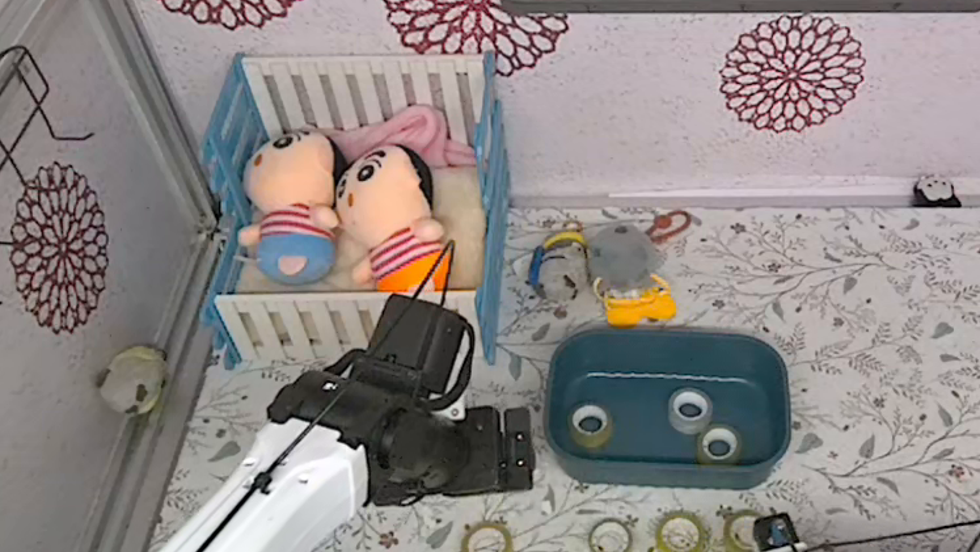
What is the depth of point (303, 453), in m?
0.564
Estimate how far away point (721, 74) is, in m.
1.154
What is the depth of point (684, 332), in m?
1.131
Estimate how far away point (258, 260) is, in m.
1.060
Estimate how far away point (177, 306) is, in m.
1.206
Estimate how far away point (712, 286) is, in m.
1.156
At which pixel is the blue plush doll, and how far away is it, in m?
(292, 177), 1.074 m
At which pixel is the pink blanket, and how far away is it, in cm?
(425, 129), 112.6 cm
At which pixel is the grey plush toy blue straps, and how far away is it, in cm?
(560, 265), 111.2 cm
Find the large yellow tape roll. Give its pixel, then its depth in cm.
(488, 548), 94.7 cm
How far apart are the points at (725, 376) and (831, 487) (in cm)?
16.5
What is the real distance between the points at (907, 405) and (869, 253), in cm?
22.3
